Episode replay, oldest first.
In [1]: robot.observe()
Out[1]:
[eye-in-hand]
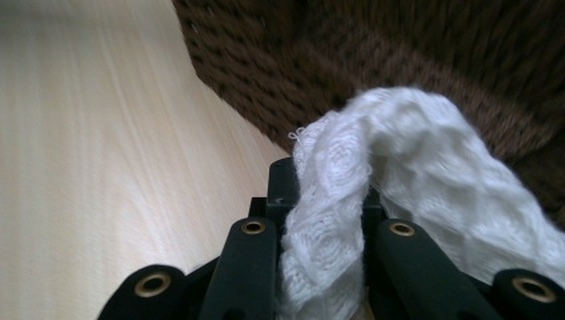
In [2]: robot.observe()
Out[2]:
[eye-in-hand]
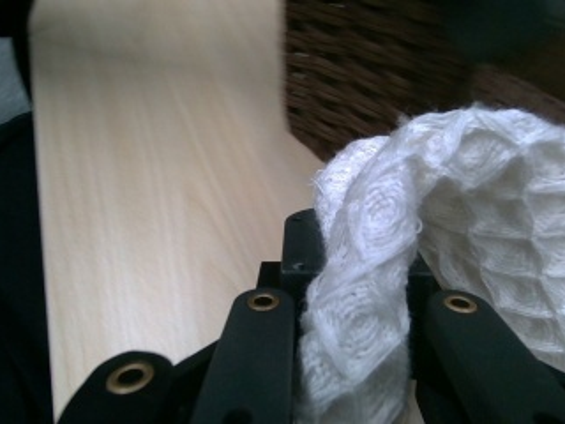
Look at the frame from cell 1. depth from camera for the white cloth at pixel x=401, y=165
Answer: about 8.4 centimetres
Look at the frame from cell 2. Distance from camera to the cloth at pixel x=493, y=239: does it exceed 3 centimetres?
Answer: yep
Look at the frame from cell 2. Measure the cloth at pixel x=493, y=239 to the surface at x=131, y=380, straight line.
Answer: about 7.5 centimetres
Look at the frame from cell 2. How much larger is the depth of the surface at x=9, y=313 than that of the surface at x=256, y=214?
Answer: about 3.8 centimetres
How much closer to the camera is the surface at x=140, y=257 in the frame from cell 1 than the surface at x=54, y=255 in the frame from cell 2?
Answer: 4.3 centimetres
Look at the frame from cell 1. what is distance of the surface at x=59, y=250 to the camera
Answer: about 13.7 centimetres
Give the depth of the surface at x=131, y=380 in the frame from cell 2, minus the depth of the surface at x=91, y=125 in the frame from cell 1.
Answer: -11.4 centimetres
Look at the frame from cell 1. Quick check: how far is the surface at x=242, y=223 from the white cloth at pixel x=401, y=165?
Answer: about 4.8 centimetres
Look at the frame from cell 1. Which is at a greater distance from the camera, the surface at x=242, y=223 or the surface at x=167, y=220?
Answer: the surface at x=167, y=220
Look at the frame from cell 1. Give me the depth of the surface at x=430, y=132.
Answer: about 7.4 centimetres
